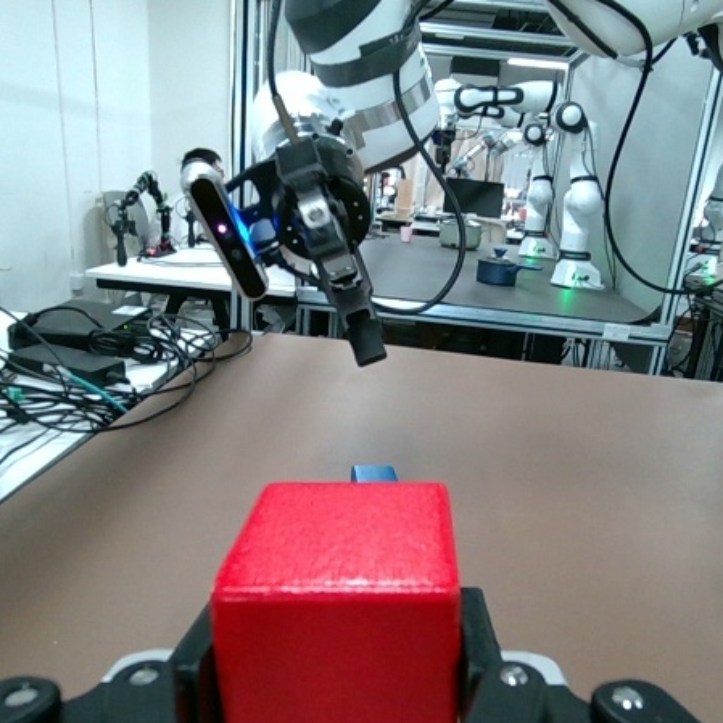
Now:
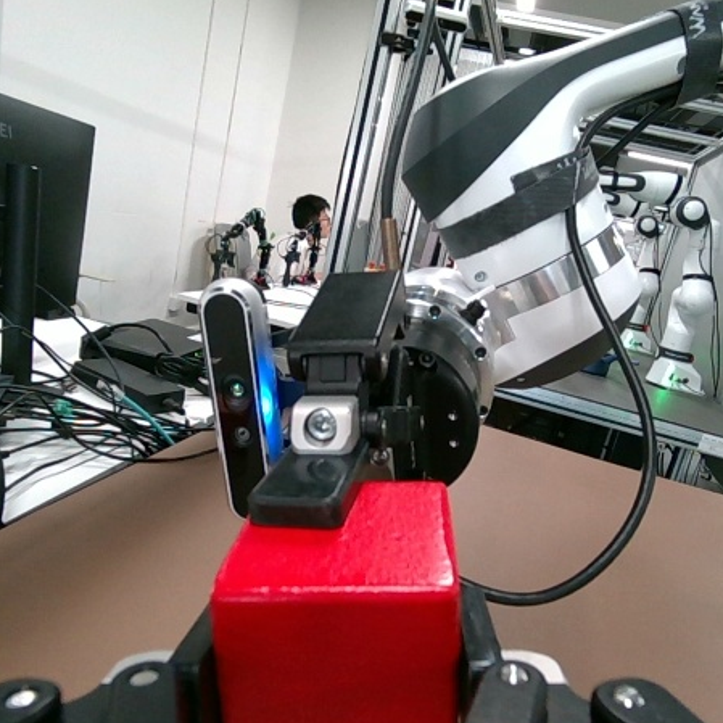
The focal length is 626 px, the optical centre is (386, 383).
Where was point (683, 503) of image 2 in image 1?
[590, 384]
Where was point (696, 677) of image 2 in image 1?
[606, 512]
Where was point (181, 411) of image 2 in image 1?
[125, 381]
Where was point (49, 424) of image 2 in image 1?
[4, 413]
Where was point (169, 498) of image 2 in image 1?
[139, 456]
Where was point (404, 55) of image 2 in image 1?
[270, 1]
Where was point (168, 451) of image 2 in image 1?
[124, 418]
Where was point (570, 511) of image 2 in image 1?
[494, 406]
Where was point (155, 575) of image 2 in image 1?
[147, 519]
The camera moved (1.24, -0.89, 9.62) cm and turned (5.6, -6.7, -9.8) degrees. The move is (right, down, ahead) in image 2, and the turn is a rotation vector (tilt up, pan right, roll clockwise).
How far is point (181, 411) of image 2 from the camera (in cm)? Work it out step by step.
In image 1: (125, 381)
Lens distortion: small
Corrected for the turn = (125, 381) rotated by (-5.6, 6.7, 9.8) degrees = (206, 404)
Shift in x = 206 - 181 = 25 px
Pixels from centre = 206 - 386 = -180 px
Depth = (focal length × move right - pixels from centre × move ahead) / shift = (626 × 1.24 - (-180) × 9.62) / 25 = (776.24 - (-1731.6)) / 25 = 2507.84 / 25 = 100.3 cm
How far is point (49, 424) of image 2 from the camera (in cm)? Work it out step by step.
In image 1: (4, 413)
Lens distortion: small
Corrected for the turn = (4, 413) rotated by (-5.6, 6.7, 9.8) degrees = (92, 415)
Shift in x = 92 - 49 = 43 px
Pixels from centre = 92 - 386 = -294 px
Depth = (focal length × move right - pixels from centre × move ahead) / shift = (626 × 1.24 - (-294) × 9.62) / 43 = (776.24 - (-2828.28)) / 43 = 3604.52 / 43 = 83.8 cm
